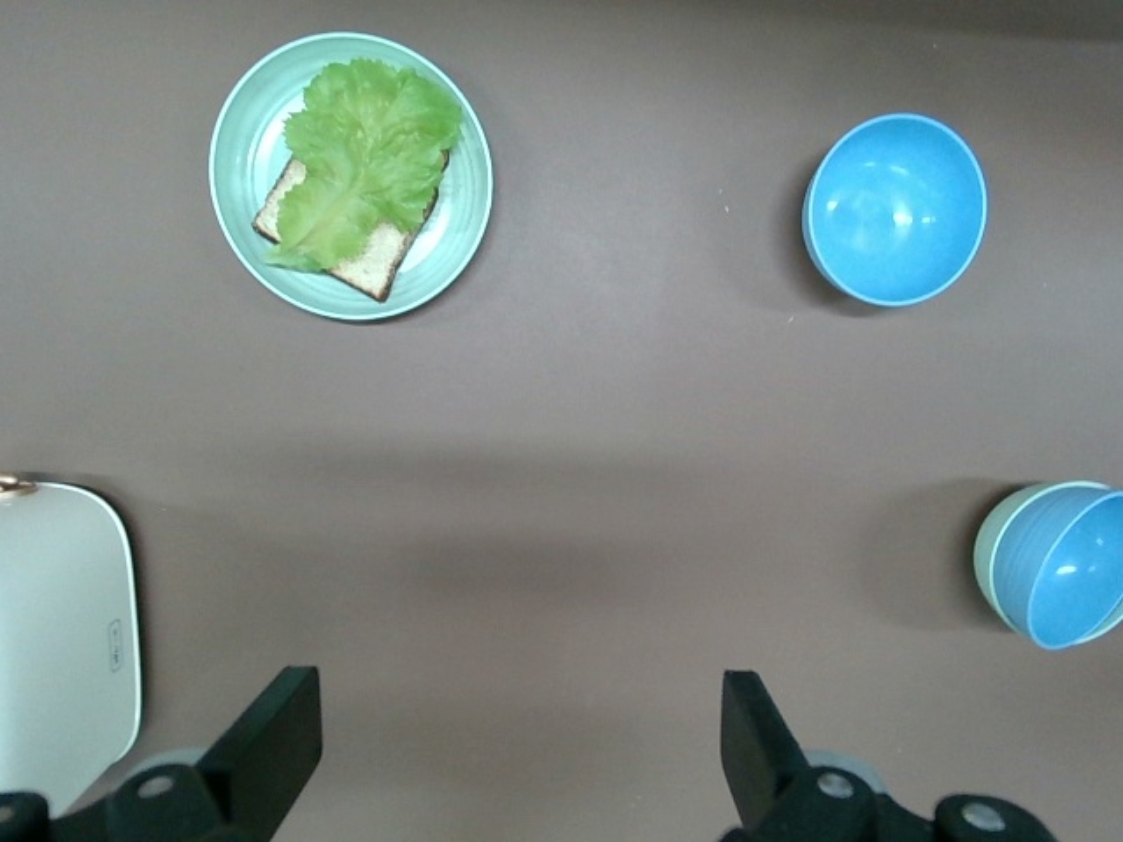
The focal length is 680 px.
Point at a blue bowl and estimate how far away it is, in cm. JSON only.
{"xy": [895, 206], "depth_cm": 52.1}
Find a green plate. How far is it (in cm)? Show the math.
Location: (248, 141)
Edges: (209, 177), (492, 177)
Size in the image = 492 - 209 = 283 px
True size ~ 19.8 cm
Distance from the camera = focal length * true size / size in the image = 680 * 19.8 / 283 = 47.6 cm
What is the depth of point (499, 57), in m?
0.493
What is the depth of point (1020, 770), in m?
0.609
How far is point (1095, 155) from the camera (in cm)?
53.0
